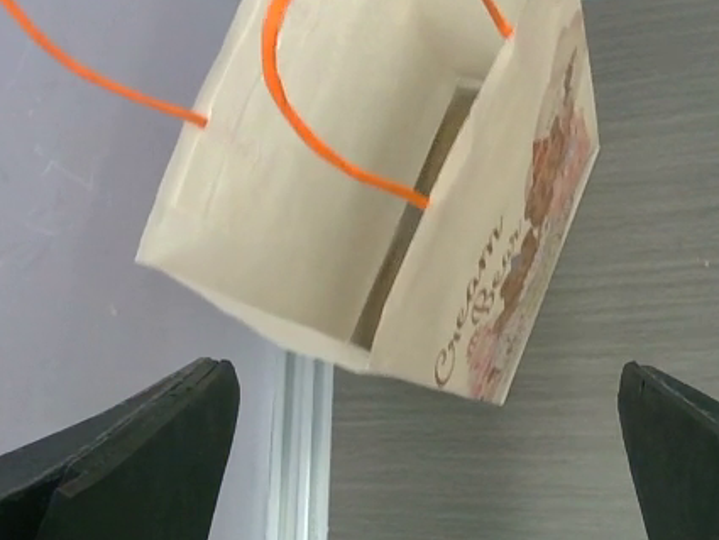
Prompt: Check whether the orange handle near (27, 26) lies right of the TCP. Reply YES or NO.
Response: NO

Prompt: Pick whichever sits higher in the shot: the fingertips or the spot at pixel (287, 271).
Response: The spot at pixel (287, 271) is higher in the shot.

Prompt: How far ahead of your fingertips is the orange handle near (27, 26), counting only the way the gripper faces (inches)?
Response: Looking down the gripper's axis, the fingertips are behind the orange handle near (27, 26) by 9.1 in.

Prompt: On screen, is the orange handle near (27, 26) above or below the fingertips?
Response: The orange handle near (27, 26) appears above the fingertips in the image.

